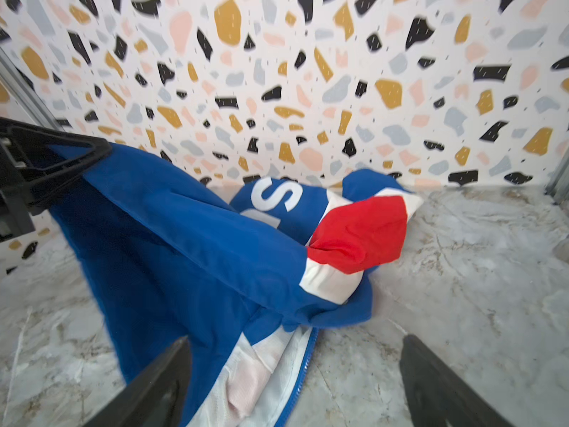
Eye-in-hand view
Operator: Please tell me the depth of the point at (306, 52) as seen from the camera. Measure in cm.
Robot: 43.8 centimetres
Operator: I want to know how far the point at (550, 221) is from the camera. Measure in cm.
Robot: 38.5 centimetres
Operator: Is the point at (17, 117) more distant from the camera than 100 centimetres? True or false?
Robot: false
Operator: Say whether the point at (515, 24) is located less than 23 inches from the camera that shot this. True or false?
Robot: true
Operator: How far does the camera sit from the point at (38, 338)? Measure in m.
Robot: 0.431 metres
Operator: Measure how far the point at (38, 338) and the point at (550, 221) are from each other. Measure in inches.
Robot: 35.2 inches
